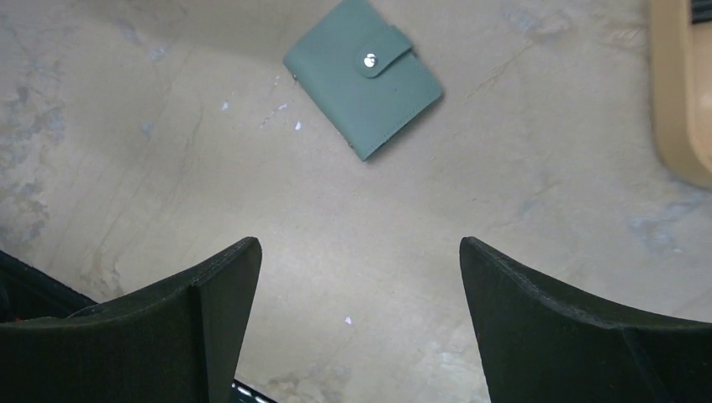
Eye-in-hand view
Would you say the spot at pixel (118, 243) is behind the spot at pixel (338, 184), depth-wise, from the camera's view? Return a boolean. true
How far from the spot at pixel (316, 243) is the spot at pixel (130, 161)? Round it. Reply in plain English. About 20 centimeters apart.
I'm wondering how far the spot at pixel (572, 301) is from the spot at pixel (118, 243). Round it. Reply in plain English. Close to 39 centimeters.
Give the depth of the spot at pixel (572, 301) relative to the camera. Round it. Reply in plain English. Close to 8 centimeters.
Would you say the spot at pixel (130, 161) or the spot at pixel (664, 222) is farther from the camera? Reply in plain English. I'd go with the spot at pixel (130, 161).
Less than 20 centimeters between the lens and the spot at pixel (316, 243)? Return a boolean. false
